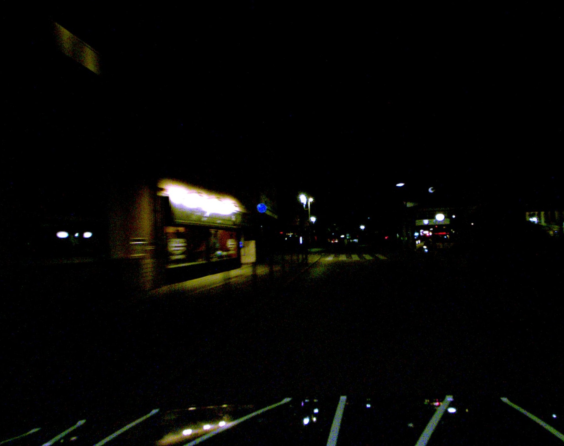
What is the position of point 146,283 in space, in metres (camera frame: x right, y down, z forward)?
(-3.99, 1.86, 10.49)

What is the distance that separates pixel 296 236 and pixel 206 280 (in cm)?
4643

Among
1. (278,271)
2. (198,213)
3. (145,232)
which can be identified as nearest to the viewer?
(145,232)

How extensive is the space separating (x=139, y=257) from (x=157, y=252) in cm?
71

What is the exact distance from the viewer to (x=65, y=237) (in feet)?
28.7

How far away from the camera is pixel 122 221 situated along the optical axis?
9777 mm

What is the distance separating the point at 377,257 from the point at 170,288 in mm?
16908

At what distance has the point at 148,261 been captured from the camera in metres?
10.7

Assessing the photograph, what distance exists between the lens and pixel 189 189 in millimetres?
13179

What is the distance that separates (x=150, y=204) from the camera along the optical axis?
10.9 metres

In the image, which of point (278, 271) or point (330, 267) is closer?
point (278, 271)

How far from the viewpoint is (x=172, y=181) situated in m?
12.1

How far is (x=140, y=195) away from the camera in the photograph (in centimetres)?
1057

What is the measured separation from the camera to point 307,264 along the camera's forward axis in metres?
19.0

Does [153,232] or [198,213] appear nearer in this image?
[153,232]

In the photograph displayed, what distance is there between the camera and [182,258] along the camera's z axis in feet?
47.6

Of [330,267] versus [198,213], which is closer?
[198,213]

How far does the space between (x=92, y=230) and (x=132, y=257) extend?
119 centimetres

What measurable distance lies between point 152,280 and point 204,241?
3637 millimetres

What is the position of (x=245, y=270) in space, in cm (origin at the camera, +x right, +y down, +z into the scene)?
(-175, 249, 1698)

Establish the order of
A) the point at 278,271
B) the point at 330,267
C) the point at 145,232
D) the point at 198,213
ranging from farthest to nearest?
the point at 330,267 > the point at 278,271 > the point at 198,213 > the point at 145,232

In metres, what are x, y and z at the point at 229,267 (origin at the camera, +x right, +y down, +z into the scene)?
(-2.46, 2.21, 16.15)

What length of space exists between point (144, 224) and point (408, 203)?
1736 centimetres
